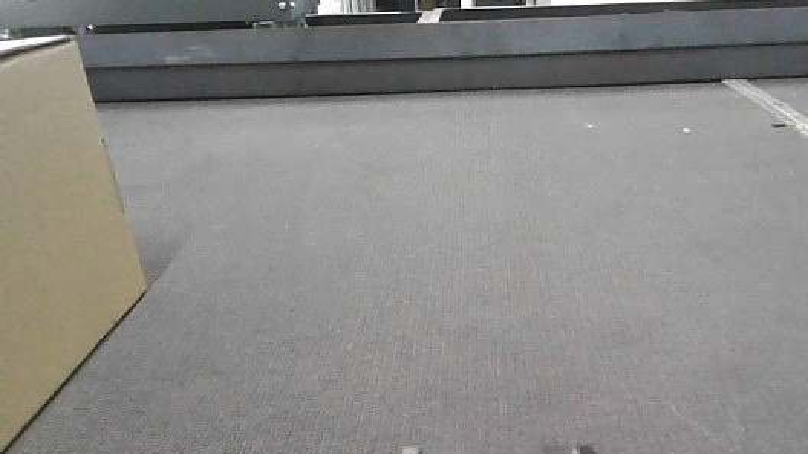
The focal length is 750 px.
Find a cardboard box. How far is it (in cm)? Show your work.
Pixel: (54, 243)
Edges: (73, 40), (73, 373)
Apparent size = 373 - 40 = 333 px
True size ~ 17.9 cm
Depth = focal length * true size / apparent size = 750 * 17.9 / 333 = 40.3 cm
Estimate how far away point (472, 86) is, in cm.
95.7
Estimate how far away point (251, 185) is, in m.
0.668
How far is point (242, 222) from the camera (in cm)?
59.1
